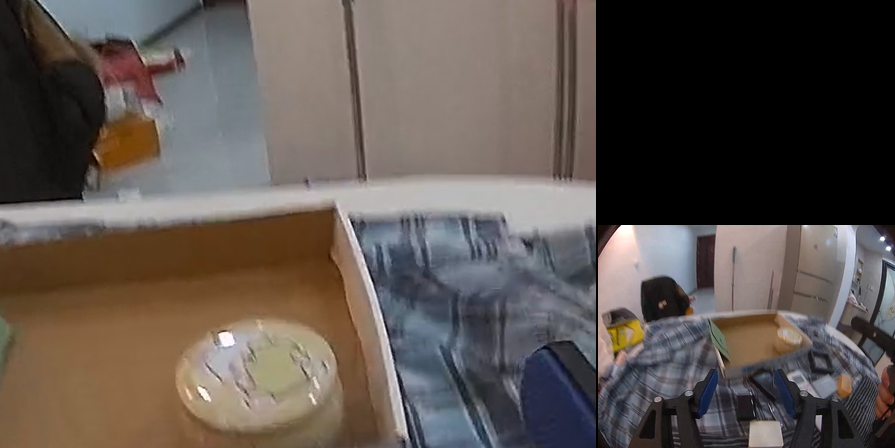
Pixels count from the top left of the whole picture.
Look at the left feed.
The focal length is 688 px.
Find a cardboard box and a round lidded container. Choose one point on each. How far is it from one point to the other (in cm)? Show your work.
Cardboard box: at (372, 337), depth ≈ 30.8 cm
Round lidded container: at (260, 385), depth ≈ 27.0 cm
Difference across the image ≈ 5.3 cm
Depth difference = 30.8 − 27.0 = 3.8 cm
Total distance = √(difference across the image² + depth difference²) = √(5.3² + 3.8²) = 6.5 cm
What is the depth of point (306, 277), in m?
0.406
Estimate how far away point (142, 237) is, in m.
0.411
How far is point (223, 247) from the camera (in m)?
0.413
